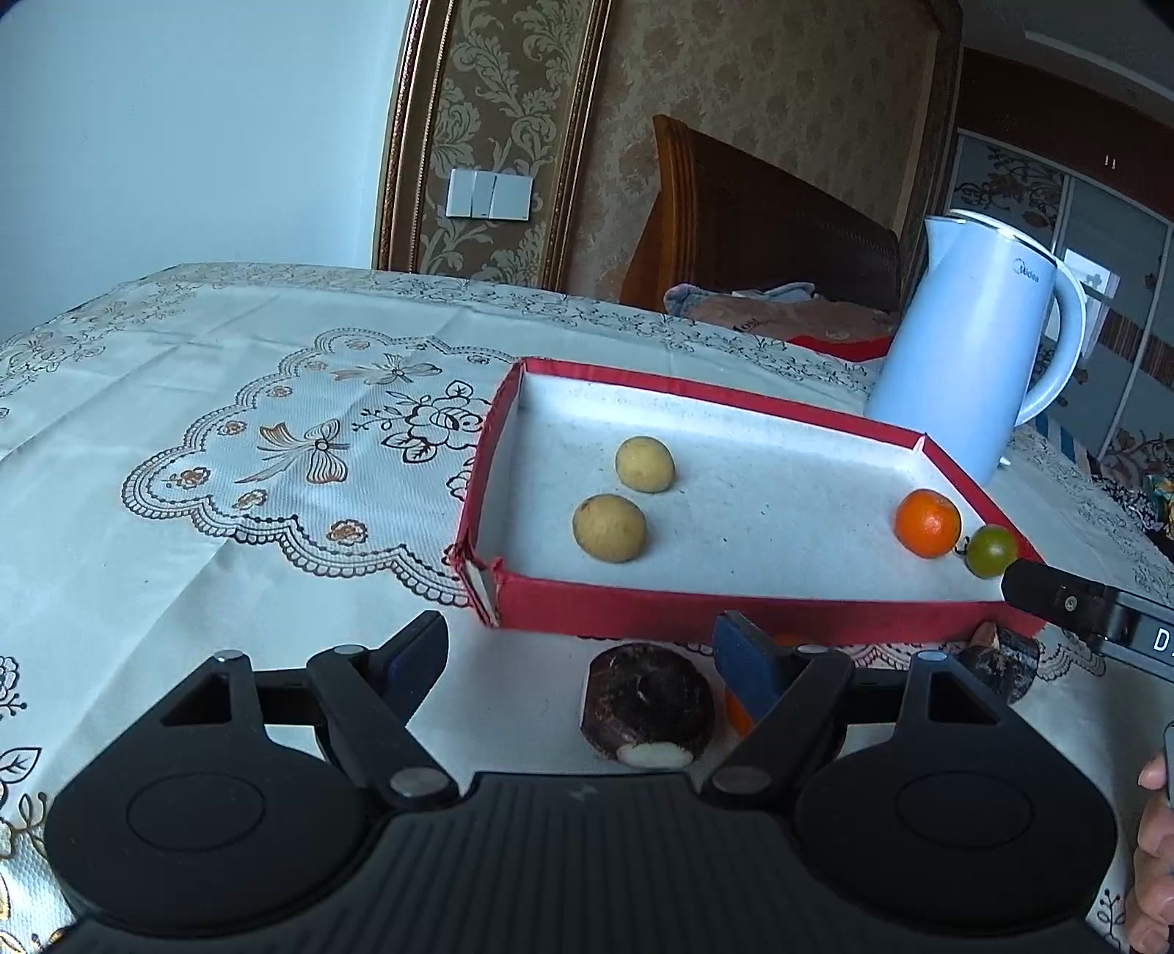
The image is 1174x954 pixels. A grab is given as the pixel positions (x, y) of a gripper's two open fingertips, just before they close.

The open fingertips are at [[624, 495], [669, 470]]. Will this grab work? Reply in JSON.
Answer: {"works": true}

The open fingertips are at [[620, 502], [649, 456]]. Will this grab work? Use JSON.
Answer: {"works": true}

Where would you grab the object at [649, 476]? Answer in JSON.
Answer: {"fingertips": [[581, 467], [701, 491]]}

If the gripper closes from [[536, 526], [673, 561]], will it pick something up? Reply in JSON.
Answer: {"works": true}

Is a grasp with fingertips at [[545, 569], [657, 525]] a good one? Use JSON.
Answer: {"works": true}

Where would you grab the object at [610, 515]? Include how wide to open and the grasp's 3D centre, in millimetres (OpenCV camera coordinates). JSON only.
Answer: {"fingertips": [[528, 561], [671, 531]], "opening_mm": 72, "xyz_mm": [11, 24, 234]}

